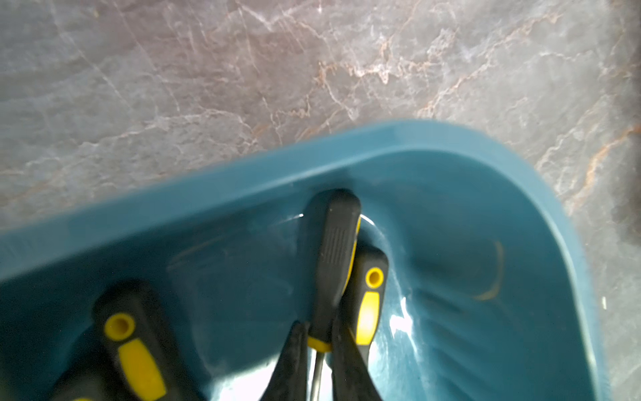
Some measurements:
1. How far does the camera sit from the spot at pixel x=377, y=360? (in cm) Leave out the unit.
11.1
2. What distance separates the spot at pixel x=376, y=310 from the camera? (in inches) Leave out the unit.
3.8
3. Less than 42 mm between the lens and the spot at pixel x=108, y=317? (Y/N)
N.
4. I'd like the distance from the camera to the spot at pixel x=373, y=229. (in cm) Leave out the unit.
10.7
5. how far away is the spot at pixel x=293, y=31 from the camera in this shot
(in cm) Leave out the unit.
10.1
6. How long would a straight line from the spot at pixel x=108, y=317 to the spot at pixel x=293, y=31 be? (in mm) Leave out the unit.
126
